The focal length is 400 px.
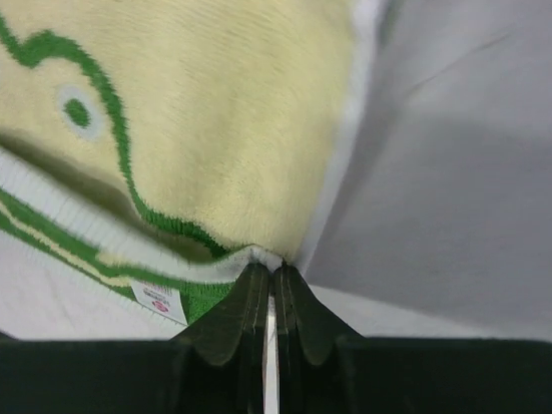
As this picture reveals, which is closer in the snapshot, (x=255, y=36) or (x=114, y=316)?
(x=255, y=36)

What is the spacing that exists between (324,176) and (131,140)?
0.068 m

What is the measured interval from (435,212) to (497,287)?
32mm

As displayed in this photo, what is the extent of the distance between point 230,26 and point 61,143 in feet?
0.299

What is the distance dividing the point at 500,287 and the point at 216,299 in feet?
0.343

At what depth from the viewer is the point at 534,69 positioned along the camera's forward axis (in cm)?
8.4

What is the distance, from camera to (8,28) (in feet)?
0.422

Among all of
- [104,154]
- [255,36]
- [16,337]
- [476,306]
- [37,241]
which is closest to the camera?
[255,36]

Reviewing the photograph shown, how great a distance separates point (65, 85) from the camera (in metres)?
0.134

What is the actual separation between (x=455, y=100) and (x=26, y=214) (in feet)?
0.633

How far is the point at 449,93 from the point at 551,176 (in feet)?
0.105

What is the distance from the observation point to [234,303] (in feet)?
0.325

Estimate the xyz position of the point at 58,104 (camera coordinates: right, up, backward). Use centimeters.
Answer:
(-7.8, 3.7, -14.1)

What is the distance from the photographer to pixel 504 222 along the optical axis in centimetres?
10.5

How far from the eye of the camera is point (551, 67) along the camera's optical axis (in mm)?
83

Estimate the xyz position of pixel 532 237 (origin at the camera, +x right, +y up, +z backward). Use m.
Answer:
(0.068, -0.008, -0.104)

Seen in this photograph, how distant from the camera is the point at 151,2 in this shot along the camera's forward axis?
0.105 meters

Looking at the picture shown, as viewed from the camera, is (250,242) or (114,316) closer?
(250,242)

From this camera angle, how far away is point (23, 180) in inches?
6.55

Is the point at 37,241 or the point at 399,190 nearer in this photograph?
the point at 399,190

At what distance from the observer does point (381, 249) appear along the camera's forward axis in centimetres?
12.7

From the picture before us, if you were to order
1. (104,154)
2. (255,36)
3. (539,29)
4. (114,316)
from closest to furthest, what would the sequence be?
(539,29), (255,36), (104,154), (114,316)

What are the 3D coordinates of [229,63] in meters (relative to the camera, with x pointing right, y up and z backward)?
(-0.012, 0.039, -0.107)
